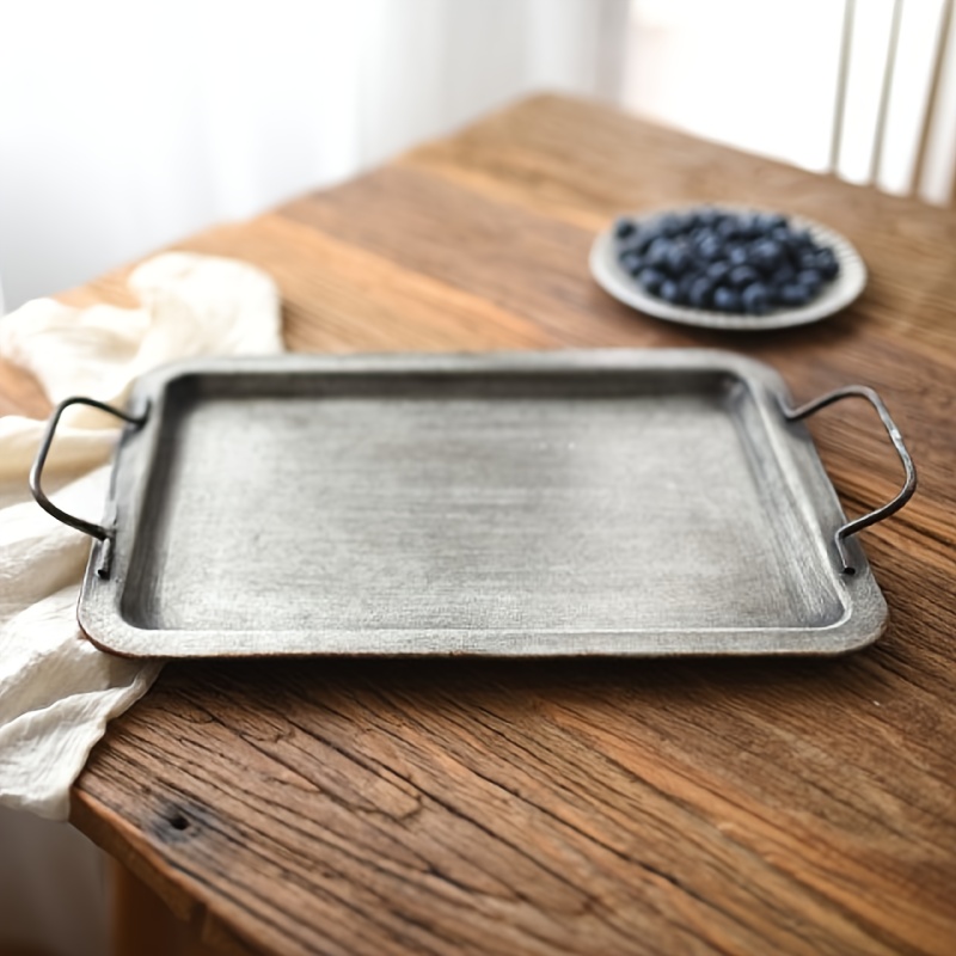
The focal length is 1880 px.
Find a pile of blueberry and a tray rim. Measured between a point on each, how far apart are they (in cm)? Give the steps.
Pile of blueberry: at (724, 261), depth ≈ 111.8 cm
Tray rim: at (478, 642), depth ≈ 84.3 cm
Offset in the image plane ≈ 25.0 cm
Depth offset = 111.8 - 84.3 = 27.5 cm
Distance = sqrt(offset in the image plane^2 + depth offset^2) = sqrt(25.0^2 + 27.5^2) = 37.2 cm
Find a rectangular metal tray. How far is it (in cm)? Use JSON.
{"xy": [472, 512], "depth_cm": 93.9}
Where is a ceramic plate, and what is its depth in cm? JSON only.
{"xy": [731, 320], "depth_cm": 107.9}
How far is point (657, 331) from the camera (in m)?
1.095
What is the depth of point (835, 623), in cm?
86.5
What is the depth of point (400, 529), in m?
0.926
